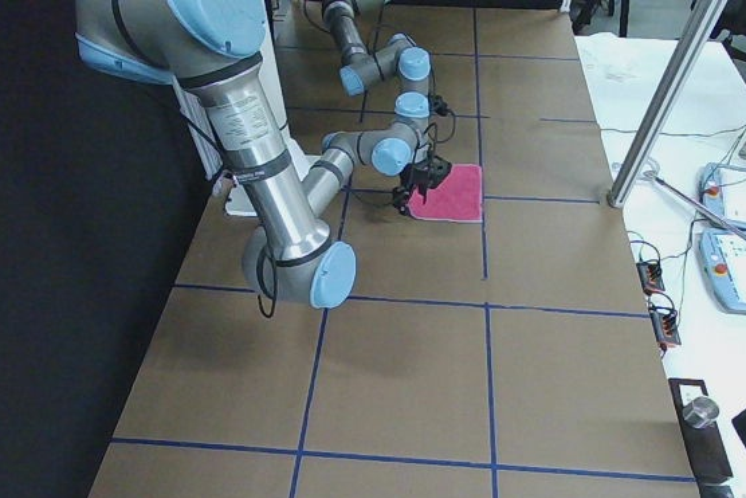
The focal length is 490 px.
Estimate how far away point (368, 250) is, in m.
1.343
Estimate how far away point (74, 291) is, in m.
1.011
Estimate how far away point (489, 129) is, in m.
1.650
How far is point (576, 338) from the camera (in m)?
1.186
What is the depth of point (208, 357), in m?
1.149
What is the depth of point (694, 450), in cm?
105.4
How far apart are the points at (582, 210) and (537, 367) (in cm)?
56.1
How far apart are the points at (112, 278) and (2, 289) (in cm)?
33.2
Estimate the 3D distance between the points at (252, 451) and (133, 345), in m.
0.510
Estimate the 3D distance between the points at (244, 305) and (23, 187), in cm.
51.1
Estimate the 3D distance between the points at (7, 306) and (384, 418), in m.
0.714
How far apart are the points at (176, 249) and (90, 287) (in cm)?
42.8
